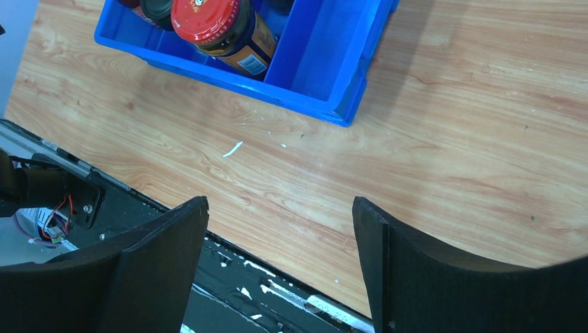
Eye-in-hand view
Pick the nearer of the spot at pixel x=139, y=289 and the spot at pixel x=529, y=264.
The spot at pixel x=139, y=289.
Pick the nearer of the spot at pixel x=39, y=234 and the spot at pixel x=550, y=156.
The spot at pixel x=550, y=156.
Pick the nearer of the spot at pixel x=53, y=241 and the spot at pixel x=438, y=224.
The spot at pixel x=438, y=224.
